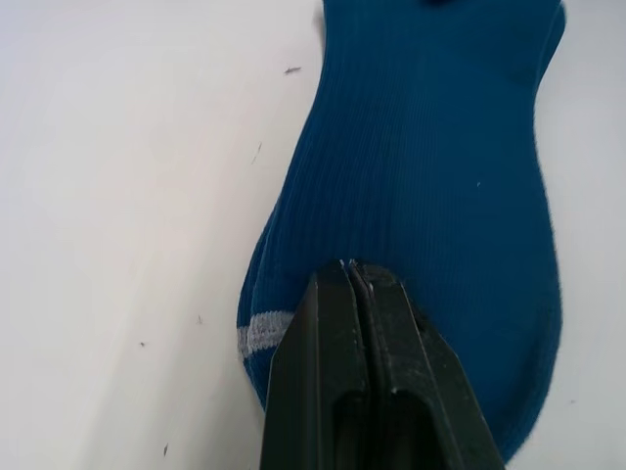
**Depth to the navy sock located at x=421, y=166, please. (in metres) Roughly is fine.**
approximately 0.12 m

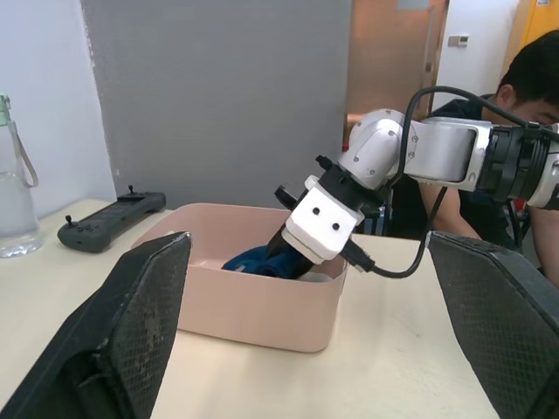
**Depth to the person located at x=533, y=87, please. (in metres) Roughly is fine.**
approximately 0.77 m

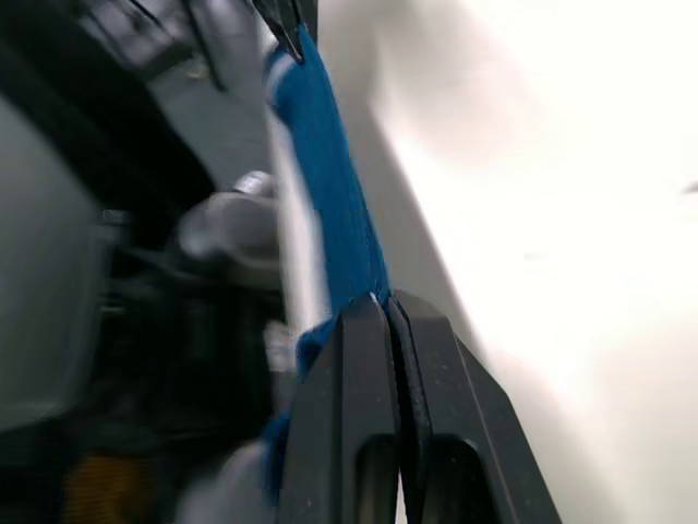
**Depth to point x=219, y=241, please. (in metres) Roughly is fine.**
approximately 0.37 m

